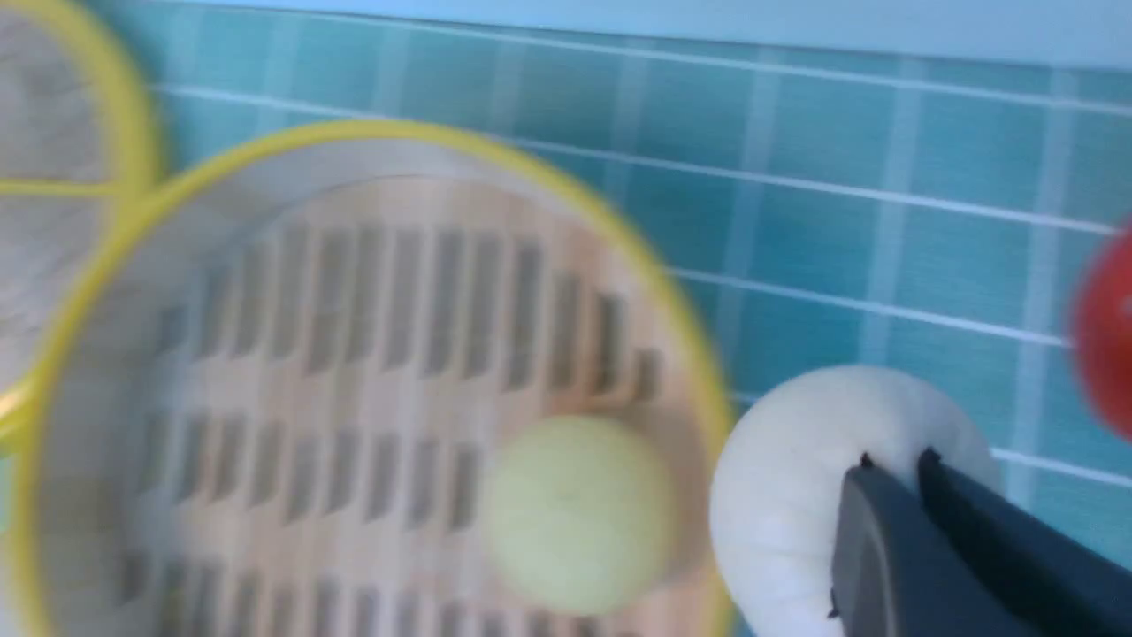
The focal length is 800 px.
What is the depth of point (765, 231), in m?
0.282
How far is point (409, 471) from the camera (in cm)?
26.2
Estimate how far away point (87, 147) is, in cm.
30.0
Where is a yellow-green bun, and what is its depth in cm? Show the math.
Pixel: (579, 507)
Opposite edges: (486, 523), (676, 506)
Span in the image = √((676 − 486)² + (523 − 506)²) = 191 px
Real span ≈ 5.3 cm
Depth = focal length × real span ÷ span in the image = 800 × 5.3 ÷ 191 = 22.2 cm
